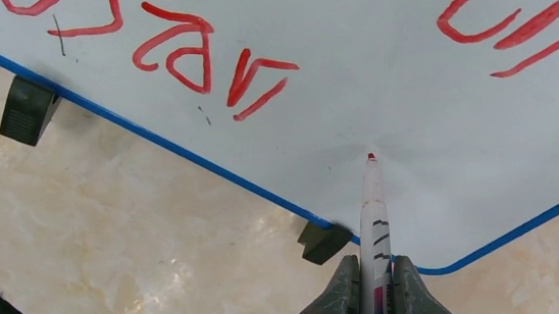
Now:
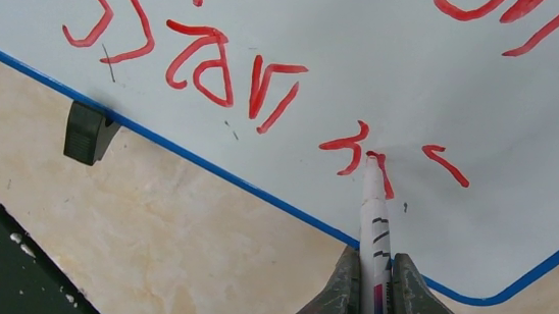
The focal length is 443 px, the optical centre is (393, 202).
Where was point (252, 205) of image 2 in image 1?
[207, 185]
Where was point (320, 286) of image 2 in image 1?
[281, 266]
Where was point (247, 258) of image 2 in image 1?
[202, 241]
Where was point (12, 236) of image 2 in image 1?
out of view
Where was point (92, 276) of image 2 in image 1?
[10, 272]
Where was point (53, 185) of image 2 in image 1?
out of view
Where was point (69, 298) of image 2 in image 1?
out of view
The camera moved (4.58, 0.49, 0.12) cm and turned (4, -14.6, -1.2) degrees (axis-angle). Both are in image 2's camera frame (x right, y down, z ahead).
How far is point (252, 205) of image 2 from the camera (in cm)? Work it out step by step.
Match in image 1: (207, 185)
Lens distortion: small
With the camera's turn undone = (207, 185) rotated by (-4, 14.6, 1.2) degrees = (329, 214)
Parallax in x = 329 − 252 = 77 px
Pixels from centre = 329 − 393 = -64 px
Depth = (focal length × move right − pixels from centre × move ahead) ÷ parallax = (443 × 4.58 − (-64) × 0.12) ÷ 77 = (2028.94 − (-7.68)) ÷ 77 = 2036.62 ÷ 77 = 26.4 cm
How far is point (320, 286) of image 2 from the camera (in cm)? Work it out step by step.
Match in image 1: (281, 266)
Lens distortion: small
With the camera's turn undone = (281, 266) rotated by (-4, 14.6, 1.2) degrees = (394, 294)
Parallax in x = 394 − 320 = 74 px
Pixels from centre = 394 − 393 = 1 px
Depth = (focal length × move right − pixels from centre × move ahead) ÷ parallax = (443 × 4.58 − 1 × 0.12) ÷ 74 = (2028.94 − 0.12) ÷ 74 = 2028.82 ÷ 74 = 27.4 cm
